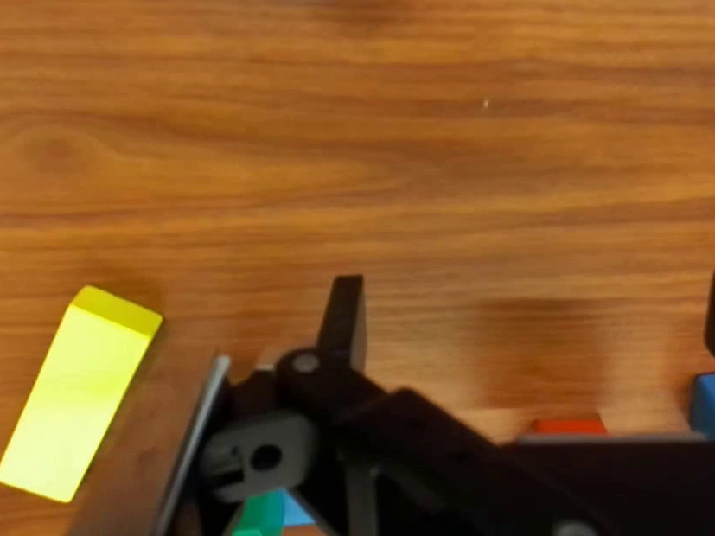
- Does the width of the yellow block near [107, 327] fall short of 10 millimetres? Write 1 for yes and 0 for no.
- 0
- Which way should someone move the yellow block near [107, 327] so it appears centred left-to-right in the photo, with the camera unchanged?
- right
